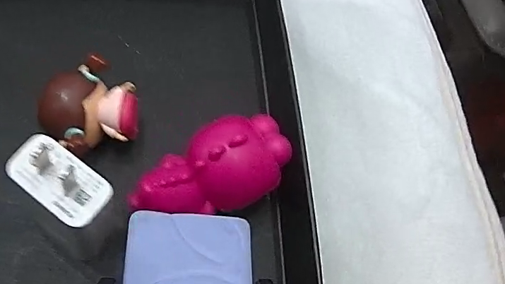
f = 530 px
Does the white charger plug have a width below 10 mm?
No
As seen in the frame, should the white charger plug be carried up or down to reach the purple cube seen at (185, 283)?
Down
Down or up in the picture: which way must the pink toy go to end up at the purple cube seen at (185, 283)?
Down
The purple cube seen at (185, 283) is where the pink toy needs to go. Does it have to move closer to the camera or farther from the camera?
Closer
